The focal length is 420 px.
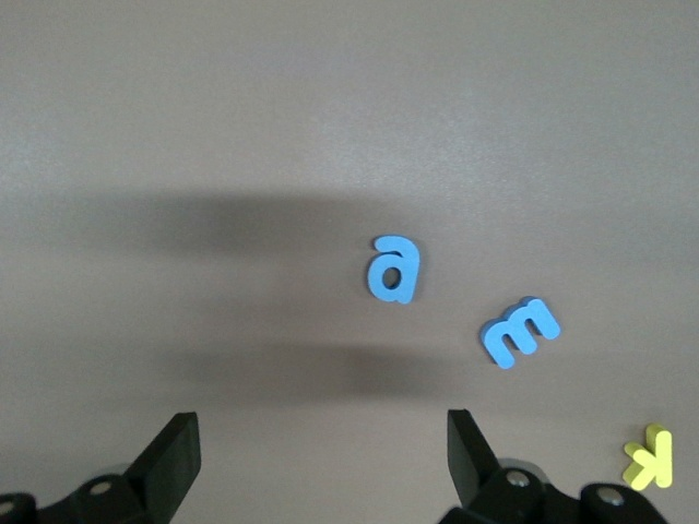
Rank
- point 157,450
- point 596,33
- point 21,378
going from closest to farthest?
1. point 157,450
2. point 596,33
3. point 21,378

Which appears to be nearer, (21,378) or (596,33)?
(596,33)

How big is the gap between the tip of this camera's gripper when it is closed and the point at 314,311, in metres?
0.065

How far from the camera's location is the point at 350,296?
0.217 metres

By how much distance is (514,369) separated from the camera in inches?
8.83

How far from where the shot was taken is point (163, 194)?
0.685 ft

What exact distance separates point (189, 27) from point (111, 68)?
0.138ft

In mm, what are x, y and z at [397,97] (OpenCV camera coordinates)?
(22, -80, 203)

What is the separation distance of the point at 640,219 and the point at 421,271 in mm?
115

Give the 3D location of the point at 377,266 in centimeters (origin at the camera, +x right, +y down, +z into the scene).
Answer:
(1.3, 0.2, 20.9)

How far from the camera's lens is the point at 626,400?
8.96 inches

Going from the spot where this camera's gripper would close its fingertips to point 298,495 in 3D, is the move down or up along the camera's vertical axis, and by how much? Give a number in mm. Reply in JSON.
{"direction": "down", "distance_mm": 69}

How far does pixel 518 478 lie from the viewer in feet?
0.337

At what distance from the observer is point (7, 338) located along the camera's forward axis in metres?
0.219

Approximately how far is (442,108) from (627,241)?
0.383ft

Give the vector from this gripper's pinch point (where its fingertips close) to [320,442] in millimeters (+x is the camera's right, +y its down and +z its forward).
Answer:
(-6, 38, 65)

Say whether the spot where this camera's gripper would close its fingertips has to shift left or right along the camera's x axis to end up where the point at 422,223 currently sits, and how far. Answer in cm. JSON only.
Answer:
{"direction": "right", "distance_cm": 4.6}

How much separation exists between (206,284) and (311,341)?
0.201ft

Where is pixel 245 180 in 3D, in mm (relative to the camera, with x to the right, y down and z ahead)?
(-53, -41, 208)

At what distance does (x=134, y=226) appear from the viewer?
0.211 metres

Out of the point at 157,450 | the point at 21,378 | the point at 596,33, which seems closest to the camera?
the point at 157,450

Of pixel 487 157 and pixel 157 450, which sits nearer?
pixel 157 450

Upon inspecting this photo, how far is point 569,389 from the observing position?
0.742 feet

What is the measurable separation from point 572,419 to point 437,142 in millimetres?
166

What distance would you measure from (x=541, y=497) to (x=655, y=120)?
0.196m

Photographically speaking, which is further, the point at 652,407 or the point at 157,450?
the point at 652,407

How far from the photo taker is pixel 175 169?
207 mm
